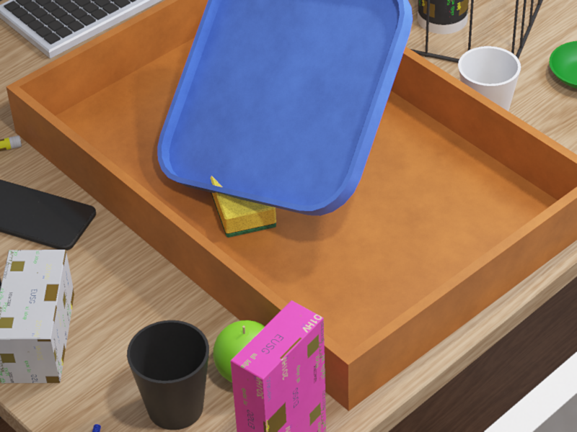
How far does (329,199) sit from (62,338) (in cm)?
32.3

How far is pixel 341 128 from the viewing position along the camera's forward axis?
1.718 meters

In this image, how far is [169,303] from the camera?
5.613 ft

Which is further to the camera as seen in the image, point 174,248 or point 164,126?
point 164,126

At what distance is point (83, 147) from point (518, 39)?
60.5 cm

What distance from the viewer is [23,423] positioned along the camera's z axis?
62.94 inches

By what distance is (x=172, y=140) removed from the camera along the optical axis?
6.083 ft

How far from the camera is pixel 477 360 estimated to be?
2.649 m

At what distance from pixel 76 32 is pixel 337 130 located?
0.485 m

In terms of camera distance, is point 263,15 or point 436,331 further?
point 263,15

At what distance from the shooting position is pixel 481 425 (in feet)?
8.370

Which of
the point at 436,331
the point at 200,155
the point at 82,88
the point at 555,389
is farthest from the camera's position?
the point at 82,88

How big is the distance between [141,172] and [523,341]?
1040 millimetres

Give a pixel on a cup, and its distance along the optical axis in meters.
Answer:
(490, 73), 1.907 meters

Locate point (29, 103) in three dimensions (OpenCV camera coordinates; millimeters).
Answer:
(-309, -135, 1846)

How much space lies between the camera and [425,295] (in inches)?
67.05

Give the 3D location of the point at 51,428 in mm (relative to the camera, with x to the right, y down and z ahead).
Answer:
(-244, 219, 1592)

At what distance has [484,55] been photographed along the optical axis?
6.209ft
